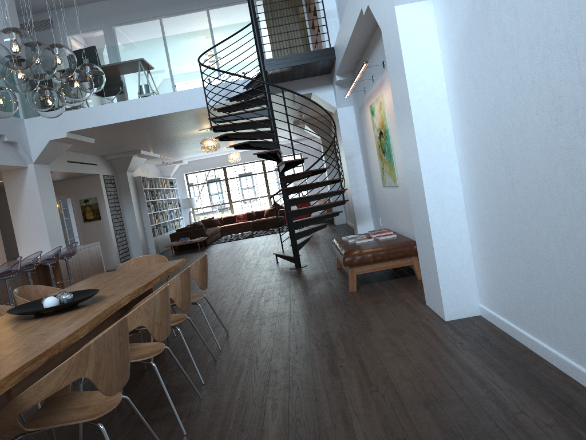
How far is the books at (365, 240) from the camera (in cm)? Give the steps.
Opposite edges: (355, 242), (373, 238)
True size ~ 23.6 cm
Apparent size = sqrt((373 - 355)**2 + (242 - 238)**2) = 18 px
Focal length ~ 510 px
Depth = focal length * true size / apparent size = 510 * 23.6 / 18 = 668.7 cm
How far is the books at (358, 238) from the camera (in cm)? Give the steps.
Opposite edges: (347, 240), (366, 236)
True size ~ 25.9 cm
Apparent size = sqrt((366 - 347)**2 + (240 - 236)**2) = 19 px
Depth = focal length * true size / apparent size = 510 * 25.9 / 19 = 695.2 cm
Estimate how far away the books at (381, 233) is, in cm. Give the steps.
Opposite edges: (369, 235), (392, 232)
True size ~ 31.6 cm
Apparent size = sqrt((392 - 369)**2 + (235 - 232)**2) = 23 px
Depth = focal length * true size / apparent size = 510 * 31.6 / 23 = 700.7 cm
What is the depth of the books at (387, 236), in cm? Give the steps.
Opposite edges: (376, 238), (396, 234)
True size ~ 26.3 cm
Apparent size = sqrt((396 - 376)**2 + (238 - 234)**2) = 20 px
Depth = focal length * true size / apparent size = 510 * 26.3 / 20 = 670.6 cm
